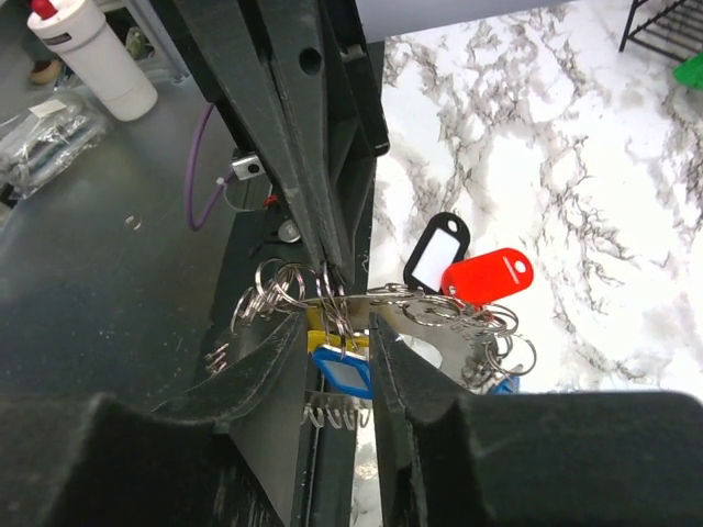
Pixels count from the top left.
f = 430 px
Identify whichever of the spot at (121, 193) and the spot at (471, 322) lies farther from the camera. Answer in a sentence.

Seen from the camera, of the spot at (121, 193) and the spot at (471, 322) the further one is the spot at (121, 193).

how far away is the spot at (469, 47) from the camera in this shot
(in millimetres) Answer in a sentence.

The spot at (469, 47) lies at roughly 559 millimeters from the camera.

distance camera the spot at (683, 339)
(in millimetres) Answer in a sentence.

The estimated depth of the spot at (683, 339) from the camera is 319 millimeters.

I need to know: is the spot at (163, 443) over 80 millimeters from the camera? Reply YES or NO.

NO

